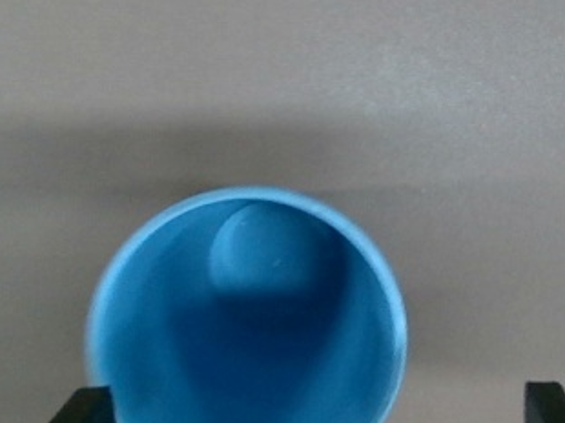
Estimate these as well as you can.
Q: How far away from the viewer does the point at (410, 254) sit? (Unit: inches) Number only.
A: 11.2
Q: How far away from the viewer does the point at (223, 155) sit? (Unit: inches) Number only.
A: 11.2
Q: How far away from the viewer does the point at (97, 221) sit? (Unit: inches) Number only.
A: 11.4
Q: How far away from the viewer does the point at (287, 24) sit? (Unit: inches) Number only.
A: 10.8
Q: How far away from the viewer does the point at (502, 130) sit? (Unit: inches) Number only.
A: 10.8
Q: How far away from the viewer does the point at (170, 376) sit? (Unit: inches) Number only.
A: 9.1
